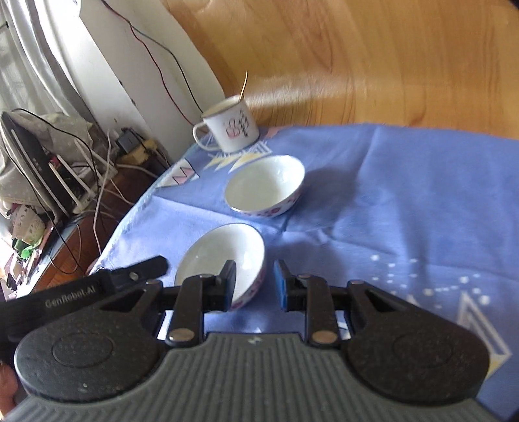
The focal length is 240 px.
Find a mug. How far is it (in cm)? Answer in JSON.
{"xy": [229, 120], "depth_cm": 39.7}
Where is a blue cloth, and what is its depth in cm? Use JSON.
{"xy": [415, 213], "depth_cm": 18.3}
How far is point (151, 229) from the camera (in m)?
0.361
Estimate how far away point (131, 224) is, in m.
0.398
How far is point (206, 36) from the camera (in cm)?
41.9
